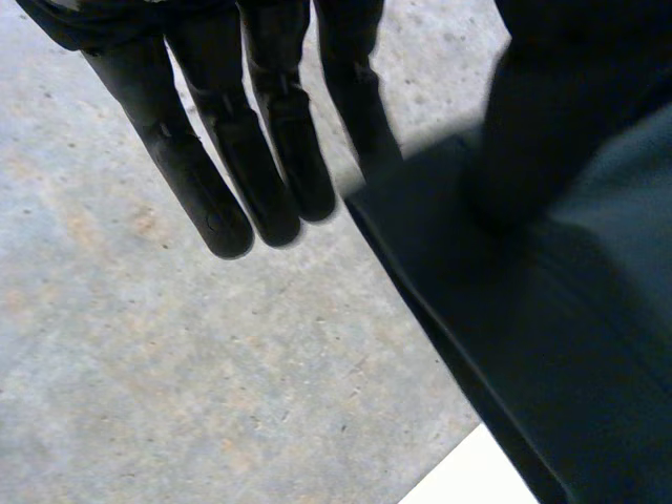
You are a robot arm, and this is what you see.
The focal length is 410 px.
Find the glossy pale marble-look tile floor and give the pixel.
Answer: Not in the image.
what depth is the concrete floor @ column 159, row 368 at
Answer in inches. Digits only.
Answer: 16.5
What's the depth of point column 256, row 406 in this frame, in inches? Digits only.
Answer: 17.0
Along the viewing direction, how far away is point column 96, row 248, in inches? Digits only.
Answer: 16.8
